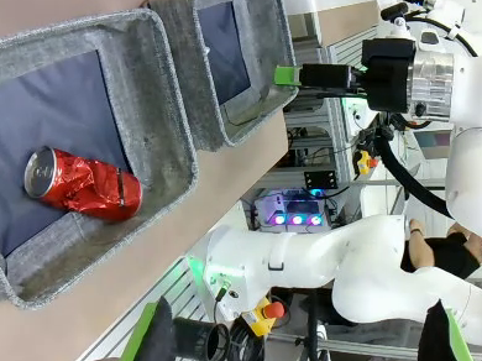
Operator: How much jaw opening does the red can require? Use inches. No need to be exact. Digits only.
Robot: 2
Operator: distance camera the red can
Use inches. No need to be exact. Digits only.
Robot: 17
